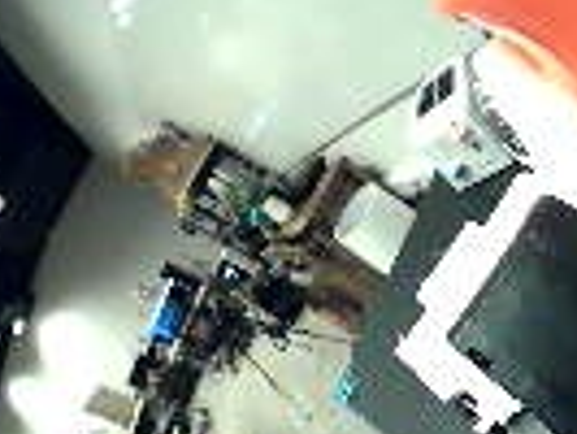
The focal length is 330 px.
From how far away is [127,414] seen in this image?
4.436m

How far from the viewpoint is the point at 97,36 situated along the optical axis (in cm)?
180.2

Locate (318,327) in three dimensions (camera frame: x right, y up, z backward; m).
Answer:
(0.248, -0.950, -2.733)

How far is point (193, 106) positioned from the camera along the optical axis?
209.0cm

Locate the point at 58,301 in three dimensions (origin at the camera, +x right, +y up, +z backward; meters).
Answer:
(-4.206, -1.313, -5.247)

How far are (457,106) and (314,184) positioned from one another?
1.113 m

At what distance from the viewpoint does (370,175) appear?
1.698m

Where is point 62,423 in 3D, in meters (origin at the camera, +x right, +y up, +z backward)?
(-4.212, -3.369, -4.552)

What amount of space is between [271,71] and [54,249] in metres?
6.030

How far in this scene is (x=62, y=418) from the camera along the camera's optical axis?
180.53 inches

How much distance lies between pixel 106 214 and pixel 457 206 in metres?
6.379

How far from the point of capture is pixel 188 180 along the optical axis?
2277mm

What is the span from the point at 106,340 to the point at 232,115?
5153 millimetres

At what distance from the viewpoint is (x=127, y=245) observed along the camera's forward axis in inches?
227.44

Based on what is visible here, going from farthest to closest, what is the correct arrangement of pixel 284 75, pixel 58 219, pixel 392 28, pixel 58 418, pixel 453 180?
pixel 58 219 → pixel 58 418 → pixel 284 75 → pixel 392 28 → pixel 453 180

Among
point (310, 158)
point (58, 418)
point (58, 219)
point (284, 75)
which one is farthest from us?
point (58, 219)

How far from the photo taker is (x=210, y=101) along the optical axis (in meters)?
1.910

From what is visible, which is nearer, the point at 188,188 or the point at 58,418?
the point at 188,188

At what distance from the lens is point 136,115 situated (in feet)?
9.051

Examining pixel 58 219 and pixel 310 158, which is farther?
pixel 58 219

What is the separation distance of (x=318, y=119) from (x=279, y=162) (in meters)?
0.717

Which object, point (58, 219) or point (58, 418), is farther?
point (58, 219)

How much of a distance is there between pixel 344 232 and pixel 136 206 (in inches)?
216.49
